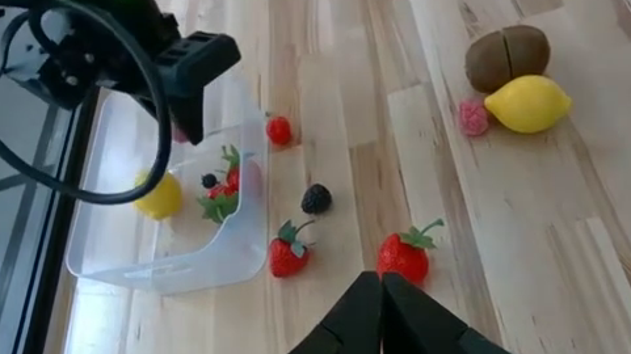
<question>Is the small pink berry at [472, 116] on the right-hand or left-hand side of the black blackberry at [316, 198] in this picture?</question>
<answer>right</answer>
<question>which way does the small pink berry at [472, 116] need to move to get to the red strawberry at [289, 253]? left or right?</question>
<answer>left</answer>
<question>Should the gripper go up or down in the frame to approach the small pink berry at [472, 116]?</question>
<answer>up</answer>
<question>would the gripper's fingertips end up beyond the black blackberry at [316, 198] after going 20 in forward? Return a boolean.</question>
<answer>true</answer>
